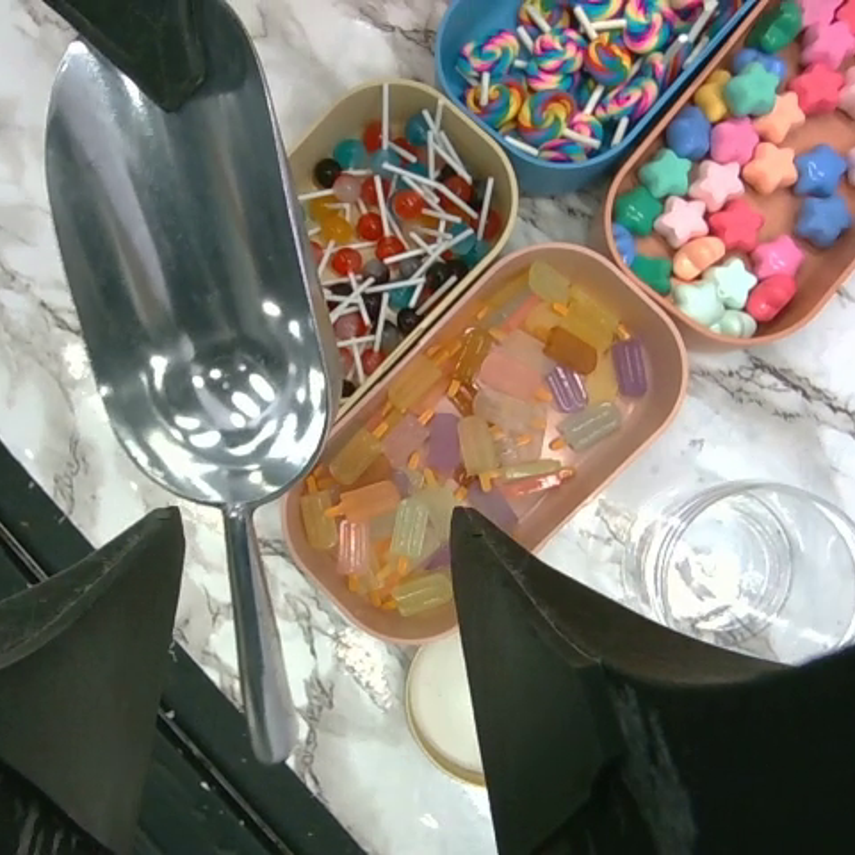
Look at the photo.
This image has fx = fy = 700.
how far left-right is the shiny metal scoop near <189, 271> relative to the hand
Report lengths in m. left by 0.029
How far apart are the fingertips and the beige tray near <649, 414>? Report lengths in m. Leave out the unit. 0.225
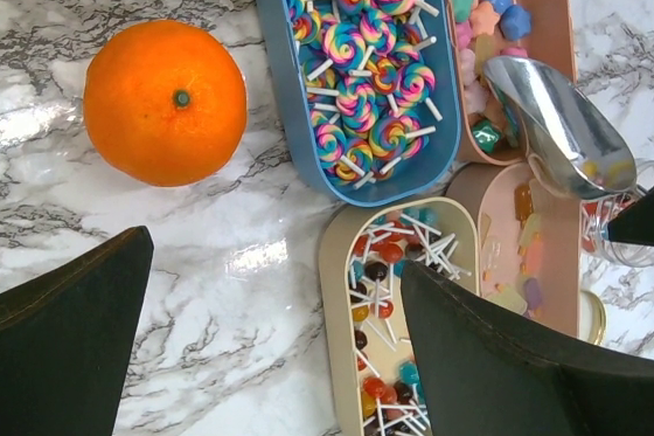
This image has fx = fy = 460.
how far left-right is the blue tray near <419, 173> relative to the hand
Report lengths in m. right by 0.088
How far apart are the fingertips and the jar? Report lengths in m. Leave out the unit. 0.325
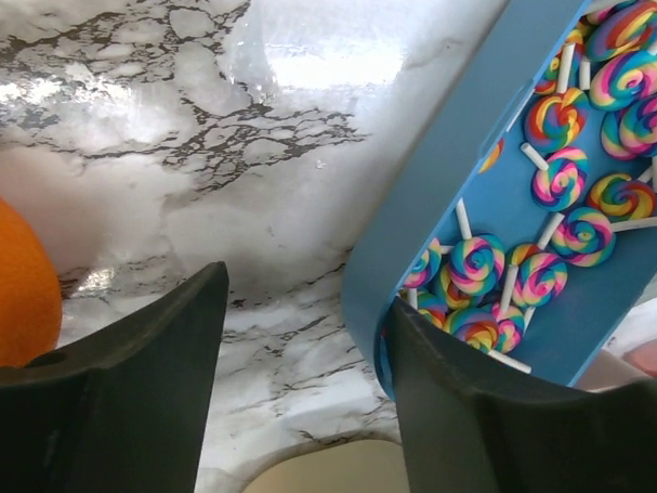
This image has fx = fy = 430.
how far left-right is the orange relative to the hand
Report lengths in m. left by 0.062
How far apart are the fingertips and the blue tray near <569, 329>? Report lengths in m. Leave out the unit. 0.117
